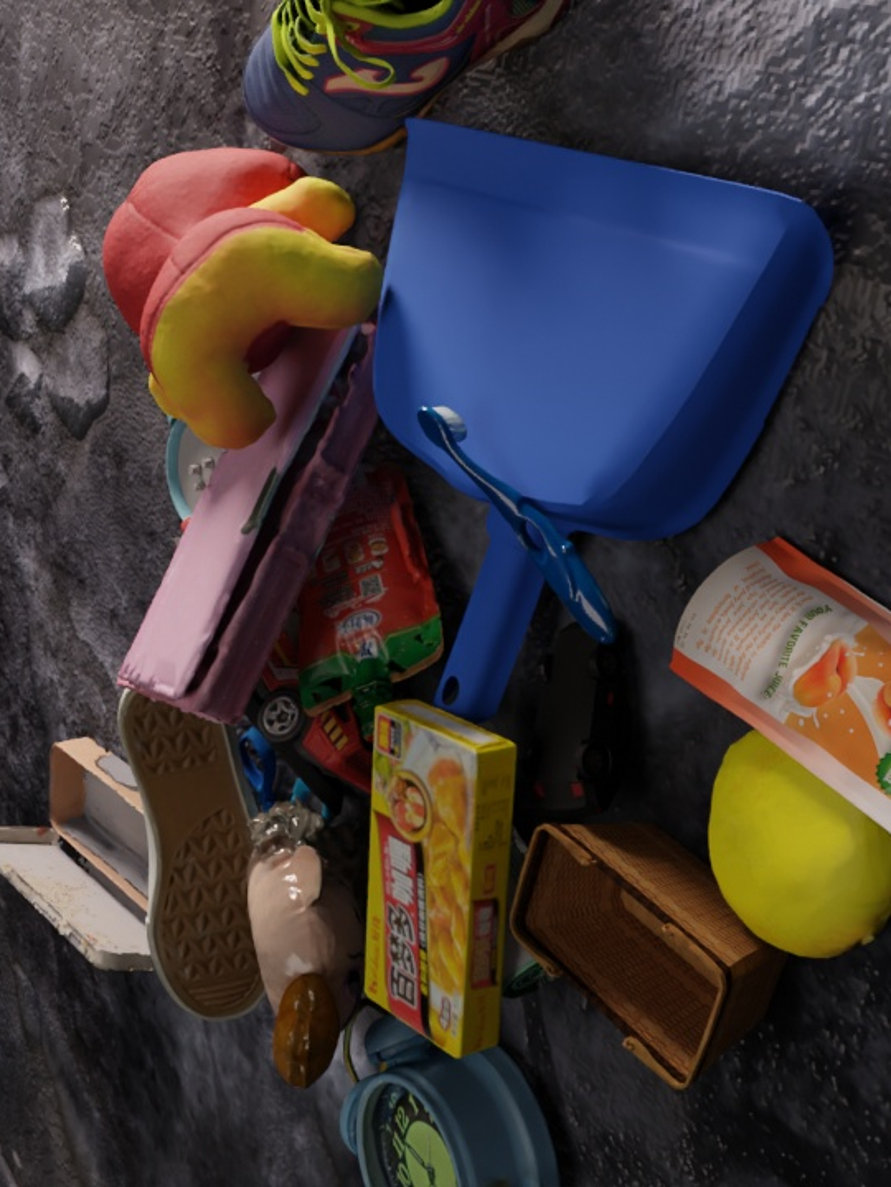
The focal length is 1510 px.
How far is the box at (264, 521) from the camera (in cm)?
77.9
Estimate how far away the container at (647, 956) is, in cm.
64.8
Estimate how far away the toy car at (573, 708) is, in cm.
68.5
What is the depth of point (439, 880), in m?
0.694
